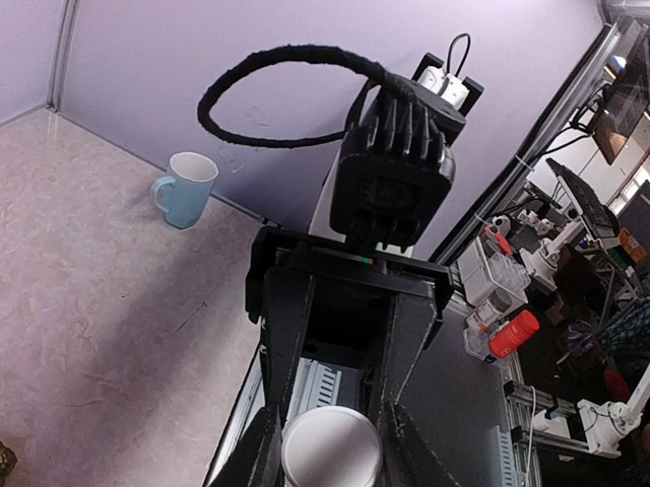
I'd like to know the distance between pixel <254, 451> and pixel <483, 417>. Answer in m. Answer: 0.645
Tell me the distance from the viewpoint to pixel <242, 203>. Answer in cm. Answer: 78.5
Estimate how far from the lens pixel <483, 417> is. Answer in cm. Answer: 56.5
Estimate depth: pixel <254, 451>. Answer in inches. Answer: 2.7
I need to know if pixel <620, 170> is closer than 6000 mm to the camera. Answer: Yes.
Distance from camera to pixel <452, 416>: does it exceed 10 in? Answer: Yes.
